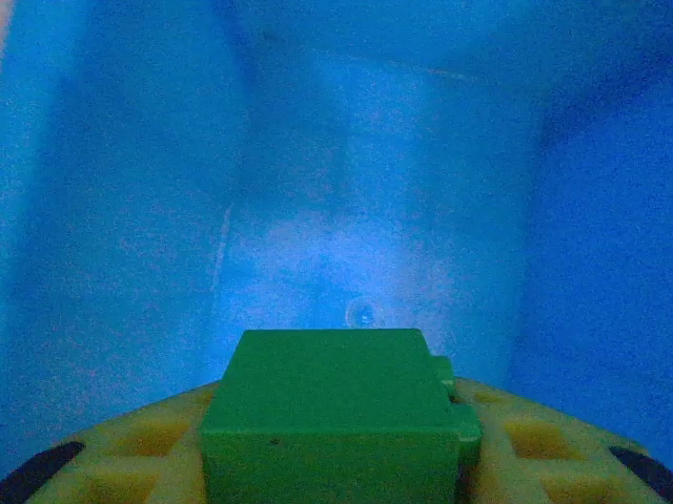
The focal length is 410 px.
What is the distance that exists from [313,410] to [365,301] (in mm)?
108

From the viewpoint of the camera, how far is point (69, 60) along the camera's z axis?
2.91 inches

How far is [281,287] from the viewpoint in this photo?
0.169 meters

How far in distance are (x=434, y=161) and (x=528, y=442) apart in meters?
0.127

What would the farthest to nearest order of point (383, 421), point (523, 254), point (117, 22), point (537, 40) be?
point (523, 254), point (537, 40), point (117, 22), point (383, 421)

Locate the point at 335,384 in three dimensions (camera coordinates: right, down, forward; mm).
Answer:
(0, 22, 69)

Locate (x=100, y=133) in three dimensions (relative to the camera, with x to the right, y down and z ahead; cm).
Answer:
(-5.0, -2.5, 8.5)

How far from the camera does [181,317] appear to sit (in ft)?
0.459

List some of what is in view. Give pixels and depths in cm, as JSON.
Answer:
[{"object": "green brick", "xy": [331, 411], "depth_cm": 6.2}]

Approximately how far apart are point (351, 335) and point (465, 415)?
0.027 m

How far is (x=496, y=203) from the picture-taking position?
174 mm

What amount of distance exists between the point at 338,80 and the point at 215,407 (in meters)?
0.151

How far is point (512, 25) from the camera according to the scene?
0.147 meters

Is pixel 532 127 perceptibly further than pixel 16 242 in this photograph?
Yes

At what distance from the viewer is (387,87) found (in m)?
0.177

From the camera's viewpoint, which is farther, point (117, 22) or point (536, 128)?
point (536, 128)

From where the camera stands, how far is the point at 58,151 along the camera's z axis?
0.245 feet

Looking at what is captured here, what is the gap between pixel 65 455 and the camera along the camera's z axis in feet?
0.196
